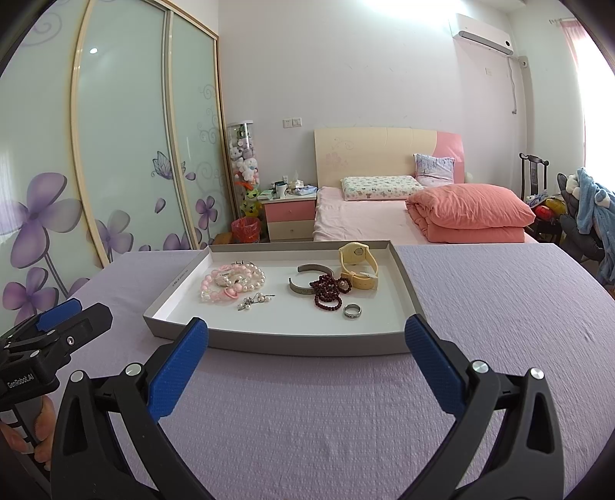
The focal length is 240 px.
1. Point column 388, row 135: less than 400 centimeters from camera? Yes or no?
yes
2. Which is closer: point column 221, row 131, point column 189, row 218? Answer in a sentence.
In the comparison between point column 221, row 131 and point column 189, row 218, the closer to the camera is point column 189, row 218.
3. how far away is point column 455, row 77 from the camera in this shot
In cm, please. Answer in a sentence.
Point column 455, row 77 sits 157 centimeters from the camera.
